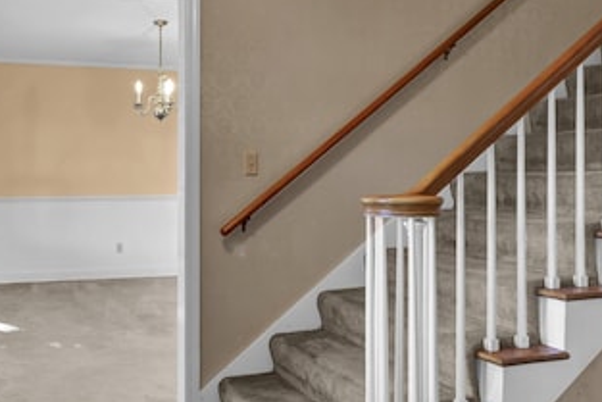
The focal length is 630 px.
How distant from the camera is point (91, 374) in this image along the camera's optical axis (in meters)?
3.61

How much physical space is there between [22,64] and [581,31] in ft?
17.4

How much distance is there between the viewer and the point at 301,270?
10.5ft

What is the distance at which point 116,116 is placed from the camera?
705cm

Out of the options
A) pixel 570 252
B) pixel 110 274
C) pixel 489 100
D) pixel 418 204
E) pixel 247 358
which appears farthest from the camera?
pixel 110 274

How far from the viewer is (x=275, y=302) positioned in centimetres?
313

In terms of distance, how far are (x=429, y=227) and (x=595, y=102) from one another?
2019mm

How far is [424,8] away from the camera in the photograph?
3462 mm

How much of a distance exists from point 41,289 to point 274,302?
13.0 ft

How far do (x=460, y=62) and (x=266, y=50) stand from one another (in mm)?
1149

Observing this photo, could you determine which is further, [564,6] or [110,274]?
[110,274]

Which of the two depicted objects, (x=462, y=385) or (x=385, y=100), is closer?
(x=462, y=385)

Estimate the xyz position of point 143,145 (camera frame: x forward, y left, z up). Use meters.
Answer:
(7.25, 1.86, 0.66)

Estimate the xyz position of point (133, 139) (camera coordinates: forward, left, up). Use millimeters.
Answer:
(7183, 1961, 720)

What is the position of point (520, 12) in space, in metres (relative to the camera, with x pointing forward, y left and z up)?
(3.76, -1.19, 1.06)

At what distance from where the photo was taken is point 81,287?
20.8 feet

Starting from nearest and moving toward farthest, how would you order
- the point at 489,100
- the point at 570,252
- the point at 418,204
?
the point at 418,204
the point at 570,252
the point at 489,100

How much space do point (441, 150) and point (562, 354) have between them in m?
1.48

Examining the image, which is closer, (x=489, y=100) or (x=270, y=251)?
(x=270, y=251)

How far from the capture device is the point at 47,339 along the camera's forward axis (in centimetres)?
434

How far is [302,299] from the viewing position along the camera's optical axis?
10.5ft

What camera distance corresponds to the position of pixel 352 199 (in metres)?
3.32

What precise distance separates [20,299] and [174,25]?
293cm
